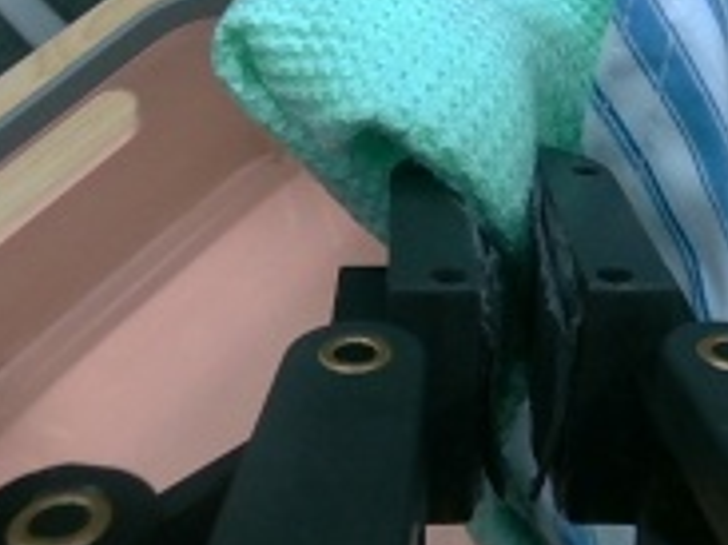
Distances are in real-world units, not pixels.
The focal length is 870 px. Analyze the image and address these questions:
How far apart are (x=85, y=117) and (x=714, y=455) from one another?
0.938 feet

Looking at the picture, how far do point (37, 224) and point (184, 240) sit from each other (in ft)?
0.191

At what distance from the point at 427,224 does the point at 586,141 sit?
3.1 centimetres

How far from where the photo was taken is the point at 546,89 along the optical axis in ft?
0.369

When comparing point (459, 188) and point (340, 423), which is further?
point (459, 188)

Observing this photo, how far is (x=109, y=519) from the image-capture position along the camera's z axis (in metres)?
0.064

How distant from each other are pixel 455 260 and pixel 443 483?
23 mm

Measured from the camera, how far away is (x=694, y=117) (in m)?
0.101

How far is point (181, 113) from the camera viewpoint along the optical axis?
336mm

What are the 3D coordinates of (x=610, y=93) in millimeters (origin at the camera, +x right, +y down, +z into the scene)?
(31, -23, 107)

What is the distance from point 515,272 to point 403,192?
0.016 meters

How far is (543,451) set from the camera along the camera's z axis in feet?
0.309

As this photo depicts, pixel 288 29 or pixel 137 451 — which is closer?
pixel 288 29

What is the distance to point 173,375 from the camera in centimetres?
33.2

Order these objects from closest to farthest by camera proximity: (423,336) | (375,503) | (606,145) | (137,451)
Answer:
(375,503), (423,336), (606,145), (137,451)

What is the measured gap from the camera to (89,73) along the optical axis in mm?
304

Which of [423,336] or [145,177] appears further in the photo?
[145,177]

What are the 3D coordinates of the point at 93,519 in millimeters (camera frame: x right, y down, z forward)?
(-19, 18, 64)

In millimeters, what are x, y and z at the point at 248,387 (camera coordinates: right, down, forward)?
(-41, 42, 322)

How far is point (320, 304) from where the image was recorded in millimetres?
331

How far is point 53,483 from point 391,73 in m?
0.054

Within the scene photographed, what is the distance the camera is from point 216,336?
13.20 inches

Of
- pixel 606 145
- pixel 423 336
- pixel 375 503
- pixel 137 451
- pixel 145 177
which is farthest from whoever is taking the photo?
pixel 145 177
